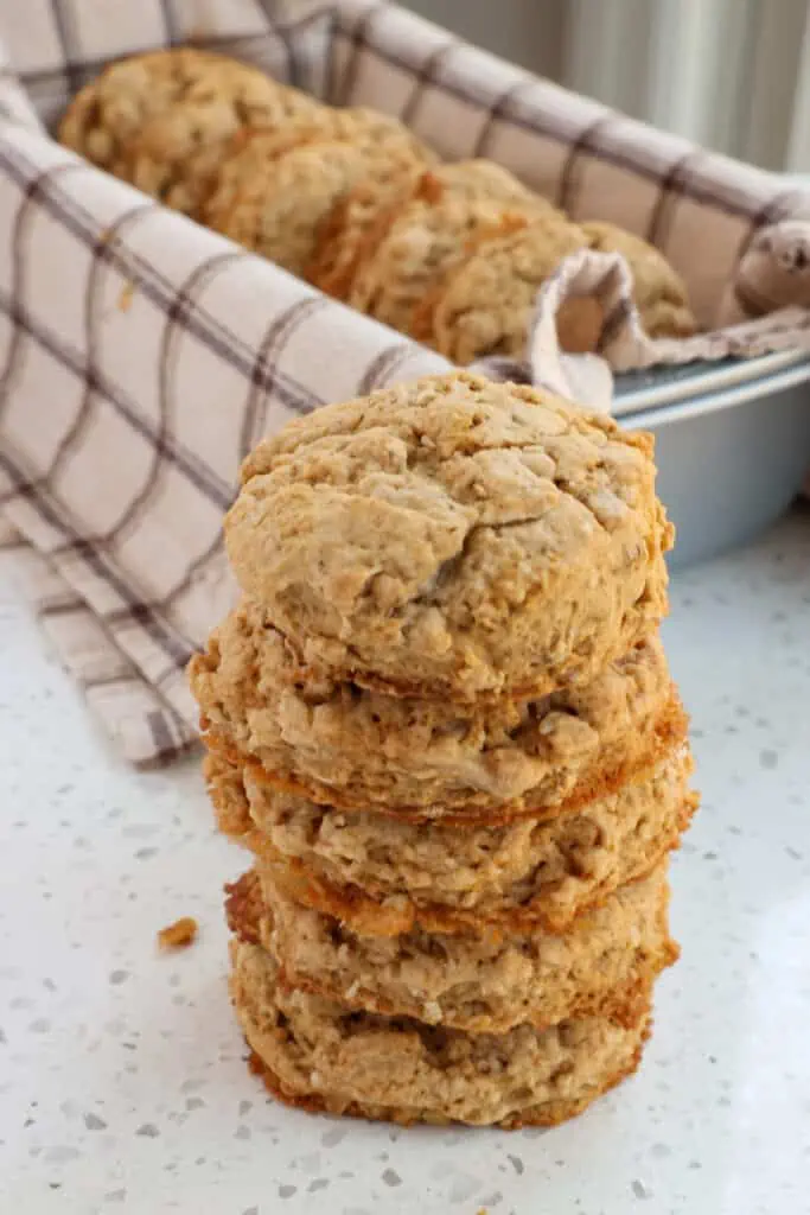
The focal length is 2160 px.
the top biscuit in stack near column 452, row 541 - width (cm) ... 6.6
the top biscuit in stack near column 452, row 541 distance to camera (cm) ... 31.8
